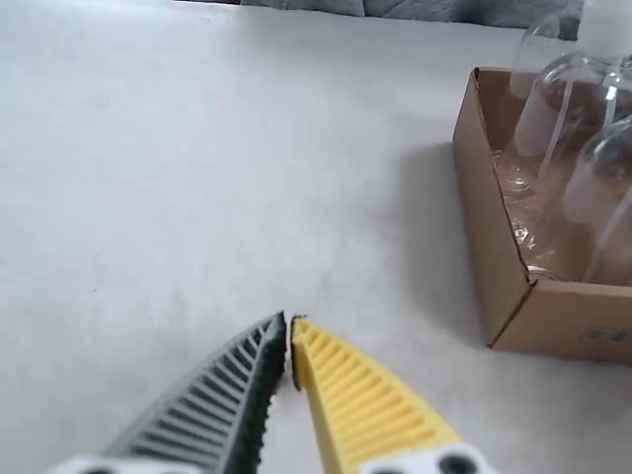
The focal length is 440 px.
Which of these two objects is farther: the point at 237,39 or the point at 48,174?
the point at 237,39

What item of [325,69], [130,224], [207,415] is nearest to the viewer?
[207,415]

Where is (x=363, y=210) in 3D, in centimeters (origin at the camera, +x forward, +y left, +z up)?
(29.1, -3.1, 1.9)

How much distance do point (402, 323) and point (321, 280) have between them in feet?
0.17

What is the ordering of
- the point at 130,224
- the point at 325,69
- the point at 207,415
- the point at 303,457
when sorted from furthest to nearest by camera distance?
the point at 325,69 > the point at 130,224 > the point at 303,457 > the point at 207,415

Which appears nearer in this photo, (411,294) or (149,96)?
(411,294)

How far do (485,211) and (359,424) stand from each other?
18.4 cm

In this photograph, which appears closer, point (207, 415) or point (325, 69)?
point (207, 415)

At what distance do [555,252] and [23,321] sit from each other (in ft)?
0.97

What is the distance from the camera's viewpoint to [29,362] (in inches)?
8.77

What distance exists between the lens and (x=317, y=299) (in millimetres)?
245

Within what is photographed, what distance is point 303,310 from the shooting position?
0.24 m

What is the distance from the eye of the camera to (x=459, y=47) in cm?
42.1

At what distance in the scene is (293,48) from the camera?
41.9cm

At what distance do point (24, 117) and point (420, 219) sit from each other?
0.31m

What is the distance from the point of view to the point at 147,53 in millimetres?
408

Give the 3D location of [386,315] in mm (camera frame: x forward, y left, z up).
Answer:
(239, -37, -40)

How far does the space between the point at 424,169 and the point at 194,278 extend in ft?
0.58

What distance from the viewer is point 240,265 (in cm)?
25.9

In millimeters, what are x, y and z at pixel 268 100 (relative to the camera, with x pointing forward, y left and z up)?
(369, 41, 116)

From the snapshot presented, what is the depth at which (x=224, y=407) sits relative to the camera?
0.09m

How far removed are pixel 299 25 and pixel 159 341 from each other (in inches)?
13.79

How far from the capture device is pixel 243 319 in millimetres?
235
